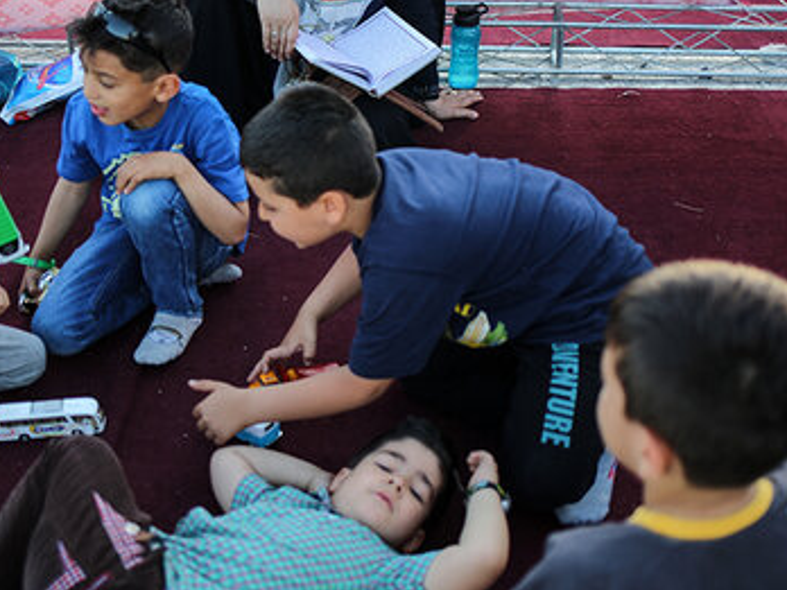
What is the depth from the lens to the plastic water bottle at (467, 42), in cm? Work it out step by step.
Edge pixels: (470, 4), (460, 90)
True size across the view ≈ 29.1 cm
Apparent size = √((470 − 460)² + (90 − 4)²) = 87 px
Focal length ≈ 1070 px
Distance = focal length × true size / apparent size = 1070 × 29.1 / 87 = 357.9 cm
